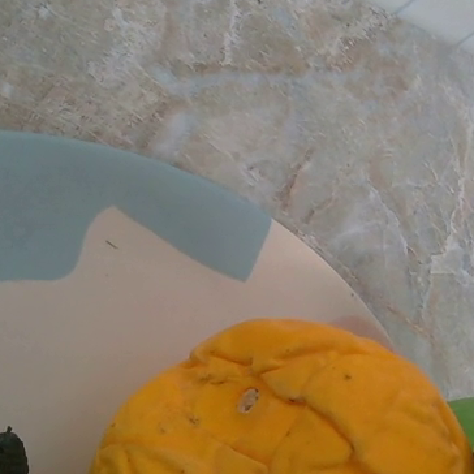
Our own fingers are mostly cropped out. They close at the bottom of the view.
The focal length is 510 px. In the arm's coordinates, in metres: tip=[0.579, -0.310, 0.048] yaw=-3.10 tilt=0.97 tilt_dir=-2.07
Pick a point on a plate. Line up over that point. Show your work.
Plate: pixel (17, 276)
Where the gripper would land: (247, 458)
Offset right in the picture ≈ -0.037 m
Offset up in the picture ≈ 0.038 m
Picture right, in the arm's axes = (cos(yaw), sin(yaw)) = (cos(-3.10), sin(-3.10)) = (-0.999, -0.042)
Picture up, in the arm's axes = (-sin(yaw), cos(yaw)) = (0.042, -0.999)
Move = offset right × picture right + offset up × picture up = -0.037 × (-0.999, -0.042) + 0.038 × (0.042, -0.999) = (0.039, -0.036) m
Goal = tip + move = (0.579, -0.310) + (0.039, -0.036) = (0.618, -0.346) m
Distance to move = √(0.039² + (-0.036)²) = 0.053 m
Lined up before the move (within 0.02 m)? 0.053 ≥ 0.02, so no
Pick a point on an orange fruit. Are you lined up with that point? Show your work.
Orange fruit: pixel (289, 461)
Where the gripper would land: (247, 458)
Offset right in the picture ≈ -0.006 m, ignoring height (the point only appears right of the landing spot because of the viewpoint)
Offset up in the picture ≈ 0.000 m
Picture right, in the arm's axes = (cos(yaw), sin(yaw)) = (cos(-3.10), sin(-3.10)) = (-0.999, -0.042)
Picture up, in the arm's axes = (-sin(yaw), cos(yaw)) = (0.042, -0.999)
Move = offset right × picture right + offset up × picture up = -0.006 × (-0.999, -0.042) + 0.000 × (0.042, -0.999) = (0.006, 0.000) m
Goal = tip + move = (0.579, -0.310) + (0.006, 0.000) = (0.585, -0.310) m
Distance to move = √(0.006² + 0.000²) = 0.006 m
Lined up (within 0.02 m)? 0.006 < 0.02, so yes
